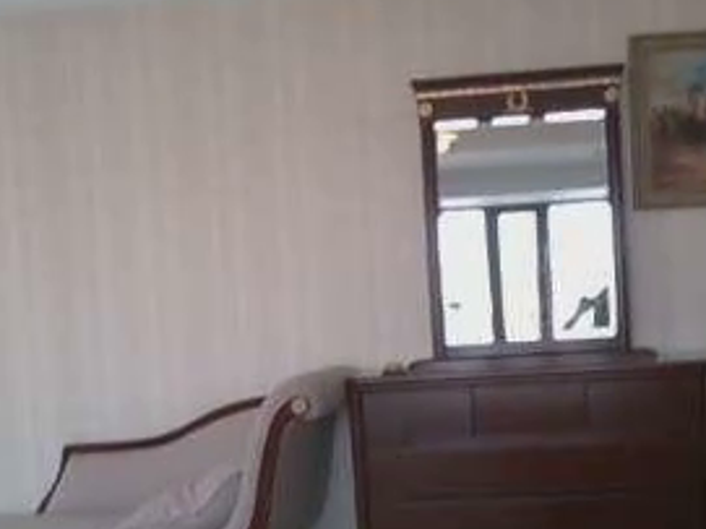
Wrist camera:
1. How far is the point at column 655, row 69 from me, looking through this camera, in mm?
3492 millimeters or so.
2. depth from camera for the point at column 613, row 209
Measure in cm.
It's about 349 centimeters away.
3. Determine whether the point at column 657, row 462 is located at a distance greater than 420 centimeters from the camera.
No
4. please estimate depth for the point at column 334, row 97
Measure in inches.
Maybe 146 inches.
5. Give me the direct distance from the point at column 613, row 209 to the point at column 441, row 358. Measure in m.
I'd say 0.78 meters.
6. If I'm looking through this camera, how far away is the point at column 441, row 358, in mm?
Depth: 3569 millimeters.
